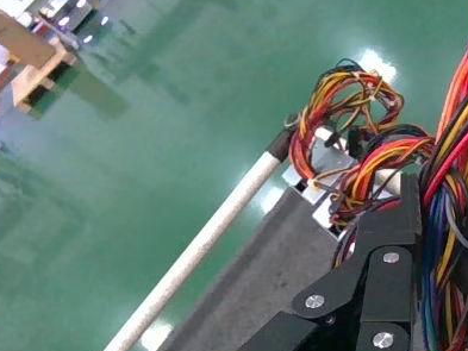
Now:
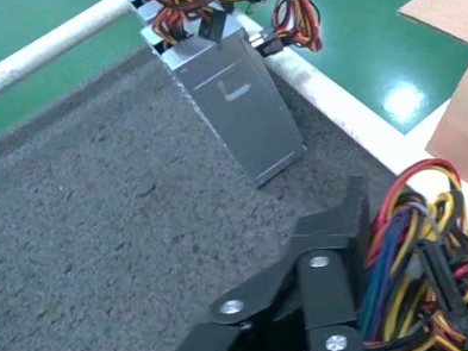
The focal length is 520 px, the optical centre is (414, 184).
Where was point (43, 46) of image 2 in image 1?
[221, 218]
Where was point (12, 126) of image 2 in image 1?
[210, 285]
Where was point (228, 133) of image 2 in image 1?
hidden
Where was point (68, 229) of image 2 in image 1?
out of view
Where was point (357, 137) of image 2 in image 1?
out of view
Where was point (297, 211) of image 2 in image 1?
out of view
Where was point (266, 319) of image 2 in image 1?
on the gripper
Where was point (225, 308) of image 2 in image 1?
on the gripper
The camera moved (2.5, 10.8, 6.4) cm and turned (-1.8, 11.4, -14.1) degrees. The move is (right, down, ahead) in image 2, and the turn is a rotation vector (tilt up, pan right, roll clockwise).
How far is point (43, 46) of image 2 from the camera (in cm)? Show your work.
In image 1: (221, 218)
Lens distortion: too large to triangulate
Estimated depth ≈ 63.3 cm
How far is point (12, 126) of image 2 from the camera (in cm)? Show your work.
In image 1: (210, 285)
Lens distortion: too large to triangulate
Estimated depth ≈ 66.8 cm
